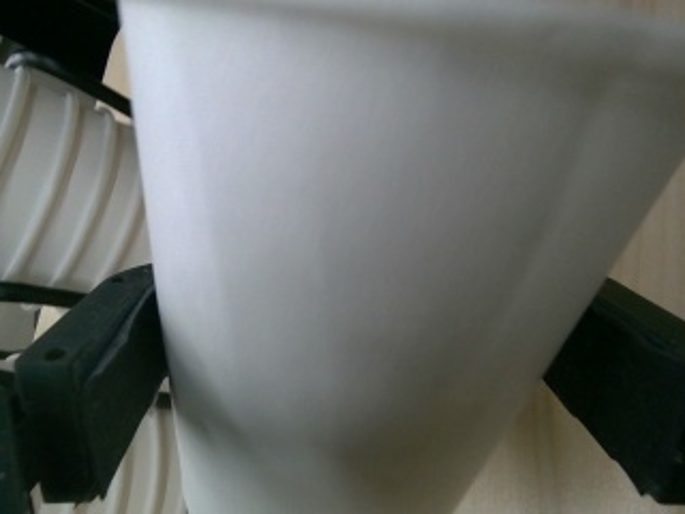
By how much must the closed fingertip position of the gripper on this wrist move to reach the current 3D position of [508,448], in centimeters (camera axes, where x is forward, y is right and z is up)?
(3.4, 5.0, -5.3)

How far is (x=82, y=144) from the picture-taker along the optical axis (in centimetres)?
15.6

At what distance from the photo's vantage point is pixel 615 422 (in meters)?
0.077

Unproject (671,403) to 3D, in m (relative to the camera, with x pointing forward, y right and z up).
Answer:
(0.068, 0.046, -0.020)

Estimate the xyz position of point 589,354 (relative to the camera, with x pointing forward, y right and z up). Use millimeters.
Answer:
(82, 42, -16)

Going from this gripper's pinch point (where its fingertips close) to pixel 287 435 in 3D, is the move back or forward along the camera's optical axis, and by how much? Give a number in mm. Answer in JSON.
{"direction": "back", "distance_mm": 42}

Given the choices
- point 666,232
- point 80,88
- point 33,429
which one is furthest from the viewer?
point 80,88

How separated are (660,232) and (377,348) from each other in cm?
11.5

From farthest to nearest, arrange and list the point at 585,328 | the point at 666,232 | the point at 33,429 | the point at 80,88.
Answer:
the point at 80,88, the point at 666,232, the point at 585,328, the point at 33,429

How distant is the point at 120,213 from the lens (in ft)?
0.529

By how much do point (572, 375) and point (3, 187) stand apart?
6.33 inches

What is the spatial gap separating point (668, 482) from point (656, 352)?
0.019 meters

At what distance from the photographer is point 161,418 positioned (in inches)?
6.91

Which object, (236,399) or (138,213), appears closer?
(236,399)

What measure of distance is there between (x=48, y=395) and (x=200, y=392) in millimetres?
23

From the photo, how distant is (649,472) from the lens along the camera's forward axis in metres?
0.072

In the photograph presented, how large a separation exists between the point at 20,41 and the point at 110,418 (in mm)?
1422

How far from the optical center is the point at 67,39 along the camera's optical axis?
113.0 centimetres

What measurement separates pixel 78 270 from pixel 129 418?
0.101 meters

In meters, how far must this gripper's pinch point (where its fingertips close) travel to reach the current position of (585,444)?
0.084

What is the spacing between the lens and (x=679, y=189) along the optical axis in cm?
13.8

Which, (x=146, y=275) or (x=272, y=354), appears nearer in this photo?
(x=272, y=354)

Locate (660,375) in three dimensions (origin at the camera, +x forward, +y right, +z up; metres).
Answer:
(0.070, 0.045, -0.017)

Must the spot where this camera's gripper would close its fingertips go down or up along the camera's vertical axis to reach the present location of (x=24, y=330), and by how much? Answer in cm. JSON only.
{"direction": "down", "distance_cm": 22.1}

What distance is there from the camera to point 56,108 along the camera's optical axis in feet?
0.509

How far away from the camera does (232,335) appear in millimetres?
64
